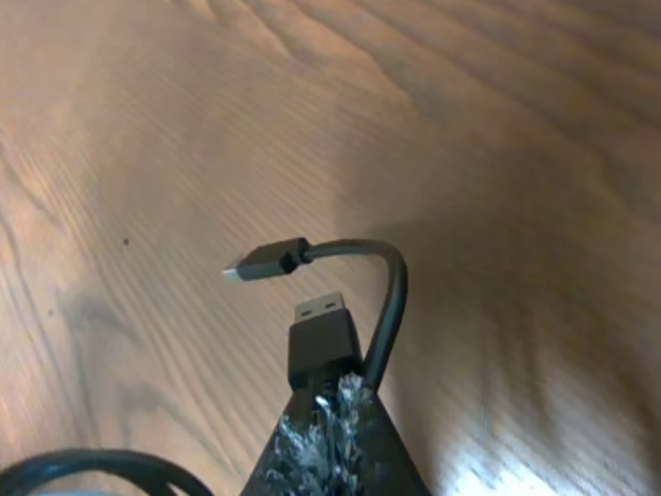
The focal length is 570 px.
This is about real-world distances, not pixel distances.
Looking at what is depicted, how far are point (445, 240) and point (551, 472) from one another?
8.3cm

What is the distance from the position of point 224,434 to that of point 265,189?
4.69 inches

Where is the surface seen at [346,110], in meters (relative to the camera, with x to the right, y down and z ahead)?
(0.007, -0.061, 0.251)

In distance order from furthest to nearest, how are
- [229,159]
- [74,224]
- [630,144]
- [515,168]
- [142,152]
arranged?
[74,224]
[142,152]
[229,159]
[515,168]
[630,144]

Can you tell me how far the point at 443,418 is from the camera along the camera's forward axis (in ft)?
0.653

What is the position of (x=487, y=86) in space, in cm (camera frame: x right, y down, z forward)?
(5.7, -5.9, 20.7)

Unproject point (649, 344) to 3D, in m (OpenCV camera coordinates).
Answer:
(0.090, 0.027, 0.162)

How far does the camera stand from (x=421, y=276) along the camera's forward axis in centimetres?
21.3

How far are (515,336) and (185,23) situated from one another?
0.919 feet

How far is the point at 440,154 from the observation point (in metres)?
0.216

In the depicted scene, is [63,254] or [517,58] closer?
[517,58]

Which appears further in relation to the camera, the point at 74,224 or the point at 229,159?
the point at 74,224

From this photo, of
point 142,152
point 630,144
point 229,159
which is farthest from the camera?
point 142,152

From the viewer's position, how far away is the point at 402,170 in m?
0.227

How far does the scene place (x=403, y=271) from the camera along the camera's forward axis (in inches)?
8.12

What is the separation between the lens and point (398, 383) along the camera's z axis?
0.213 metres

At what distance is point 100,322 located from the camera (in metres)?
0.363

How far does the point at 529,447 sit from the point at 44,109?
0.468 meters

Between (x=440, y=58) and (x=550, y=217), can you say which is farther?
(x=440, y=58)

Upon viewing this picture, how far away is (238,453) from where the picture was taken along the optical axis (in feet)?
0.862

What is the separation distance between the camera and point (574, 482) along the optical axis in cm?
16.9

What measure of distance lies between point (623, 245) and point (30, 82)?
521mm

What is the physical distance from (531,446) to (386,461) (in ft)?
0.411
